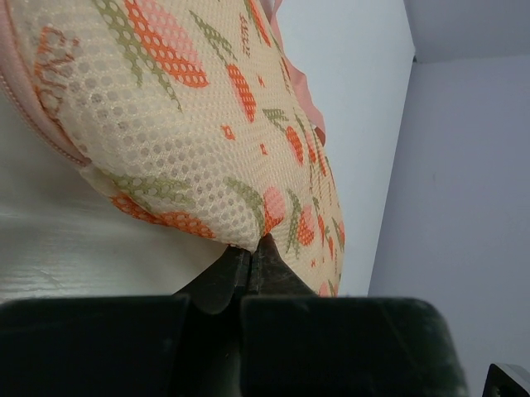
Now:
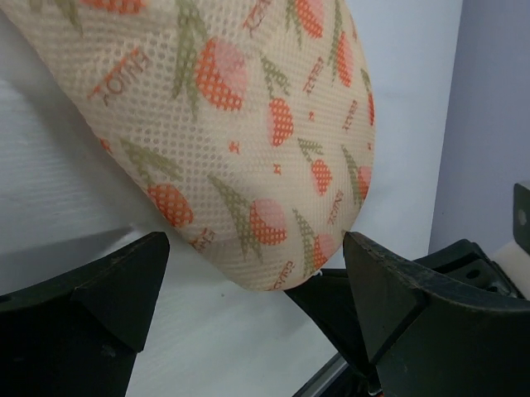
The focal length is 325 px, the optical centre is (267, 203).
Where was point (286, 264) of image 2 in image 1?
moved
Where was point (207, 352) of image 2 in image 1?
out of view
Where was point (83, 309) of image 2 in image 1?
on the gripper
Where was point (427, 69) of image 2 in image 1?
[364, 218]
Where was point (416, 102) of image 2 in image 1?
[355, 242]
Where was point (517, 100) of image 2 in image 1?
[427, 255]
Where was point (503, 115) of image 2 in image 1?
[417, 265]
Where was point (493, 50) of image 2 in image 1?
[411, 214]
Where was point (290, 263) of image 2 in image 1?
moved
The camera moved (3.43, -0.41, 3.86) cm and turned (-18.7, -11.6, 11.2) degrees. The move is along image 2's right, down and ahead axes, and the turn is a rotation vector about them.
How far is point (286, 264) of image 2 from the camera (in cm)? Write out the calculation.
Same point in image 1: it moved, so can't triangulate
Depth: about 18.1 cm
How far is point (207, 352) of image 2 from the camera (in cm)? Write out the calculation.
Same point in image 1: out of view, so can't triangulate
Depth: about 21.0 cm
